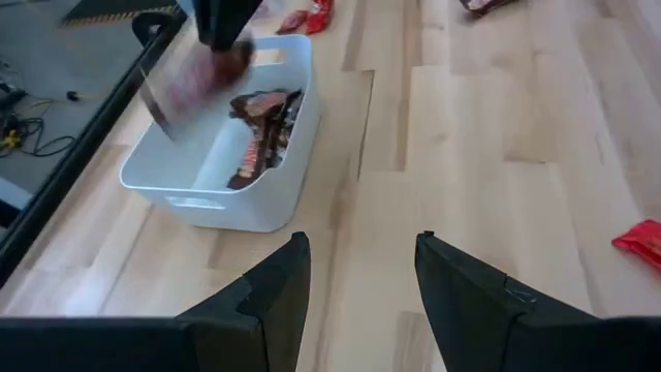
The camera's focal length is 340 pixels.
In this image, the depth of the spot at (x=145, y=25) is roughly 57 cm.
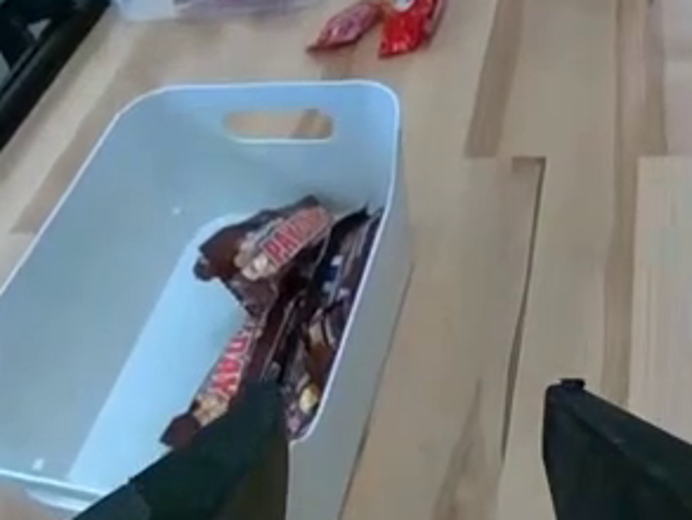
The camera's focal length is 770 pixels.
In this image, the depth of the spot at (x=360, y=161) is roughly 35 cm.
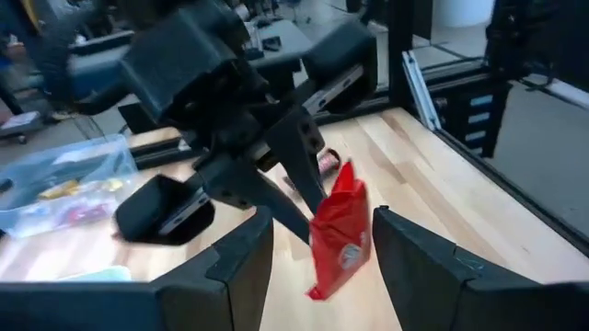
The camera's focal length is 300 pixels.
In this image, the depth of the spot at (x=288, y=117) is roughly 16 cm.
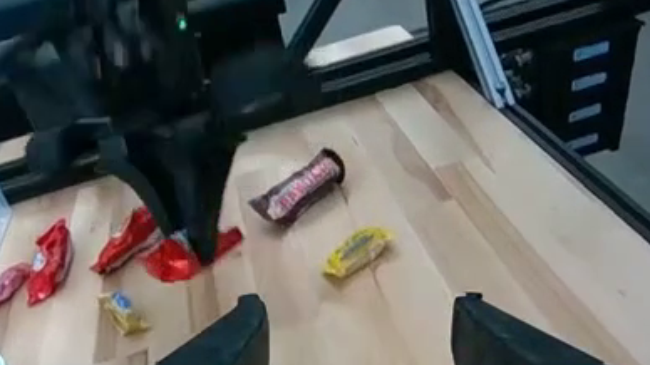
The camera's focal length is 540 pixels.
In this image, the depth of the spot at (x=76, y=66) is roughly 24 cm.
